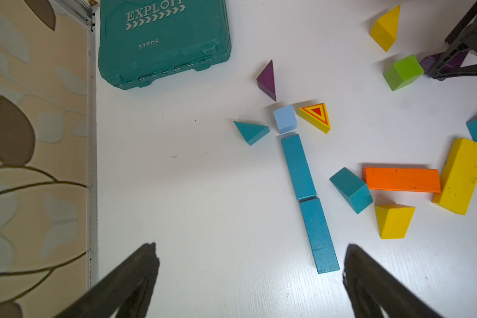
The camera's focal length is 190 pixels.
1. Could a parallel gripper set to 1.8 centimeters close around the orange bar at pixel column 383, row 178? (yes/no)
No
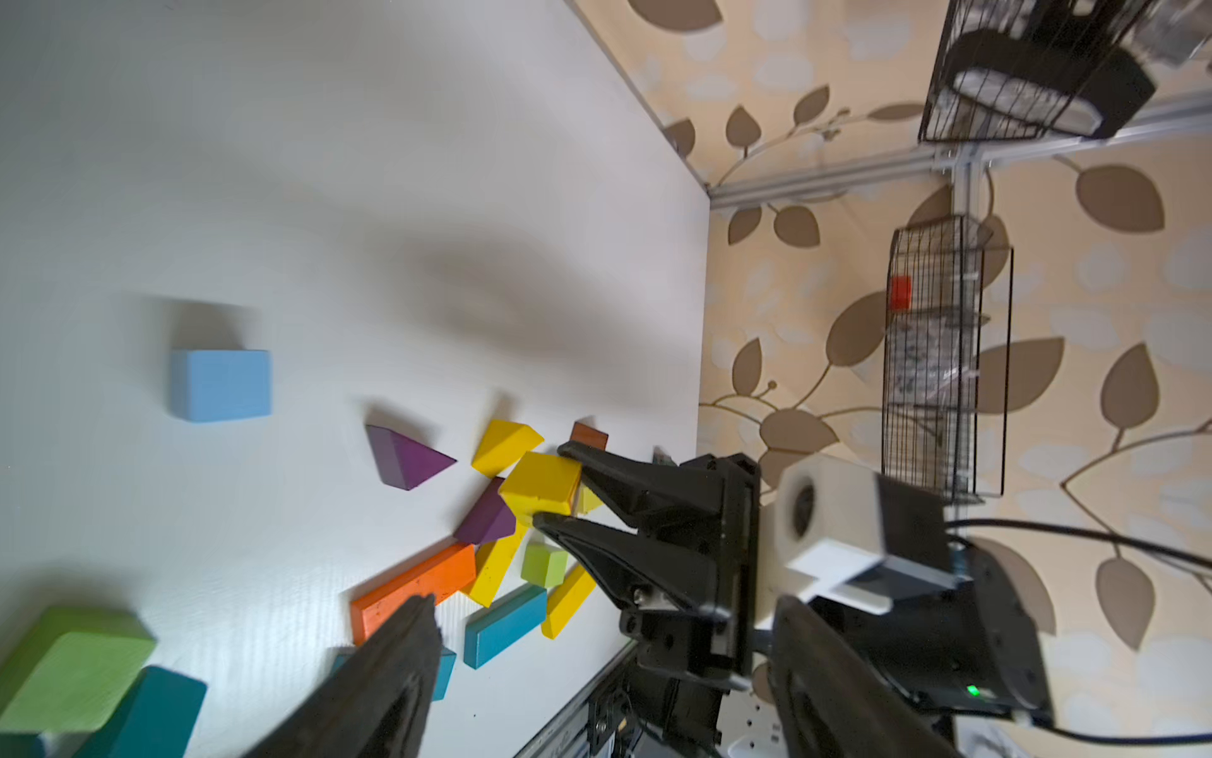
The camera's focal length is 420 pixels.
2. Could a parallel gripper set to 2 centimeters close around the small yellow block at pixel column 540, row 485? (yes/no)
No
